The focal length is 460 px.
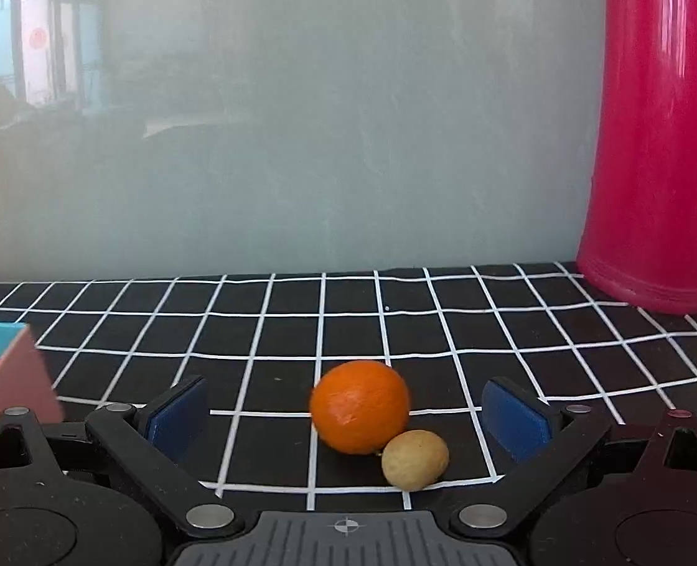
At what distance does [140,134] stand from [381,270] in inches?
8.99

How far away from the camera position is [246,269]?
0.40 meters

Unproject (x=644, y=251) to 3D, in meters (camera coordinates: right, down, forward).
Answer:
(0.218, -0.022, 0.292)

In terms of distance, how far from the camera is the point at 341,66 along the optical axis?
32.9cm

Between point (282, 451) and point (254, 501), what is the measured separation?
0.03m

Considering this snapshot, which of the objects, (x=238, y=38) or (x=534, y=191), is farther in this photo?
(x=534, y=191)

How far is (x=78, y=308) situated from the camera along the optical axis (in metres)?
0.31

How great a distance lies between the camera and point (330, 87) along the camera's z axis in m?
0.34

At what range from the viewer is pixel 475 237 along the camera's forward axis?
391mm

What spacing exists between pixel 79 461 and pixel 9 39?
417mm

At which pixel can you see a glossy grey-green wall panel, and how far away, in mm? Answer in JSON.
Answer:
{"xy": [322, 88], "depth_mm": 336}

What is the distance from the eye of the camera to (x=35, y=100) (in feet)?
1.05

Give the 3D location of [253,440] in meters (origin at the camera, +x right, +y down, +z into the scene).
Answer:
(-0.044, 0.074, 0.206)

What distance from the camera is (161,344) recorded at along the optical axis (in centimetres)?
27.2

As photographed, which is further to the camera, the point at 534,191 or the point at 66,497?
the point at 534,191

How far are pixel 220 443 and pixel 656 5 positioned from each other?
14.86 inches

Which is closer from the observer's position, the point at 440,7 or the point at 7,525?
the point at 7,525

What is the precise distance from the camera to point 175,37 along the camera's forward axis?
1.021 feet
